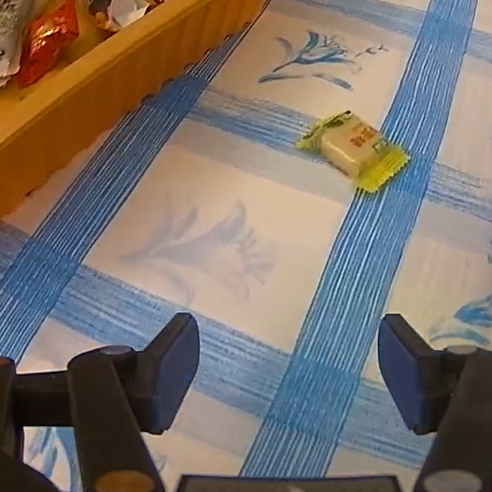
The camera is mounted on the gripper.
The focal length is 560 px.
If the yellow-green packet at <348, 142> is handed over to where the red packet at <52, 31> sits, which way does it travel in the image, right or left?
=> Left.
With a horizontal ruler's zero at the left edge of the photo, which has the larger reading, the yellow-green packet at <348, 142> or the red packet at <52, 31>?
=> The yellow-green packet.
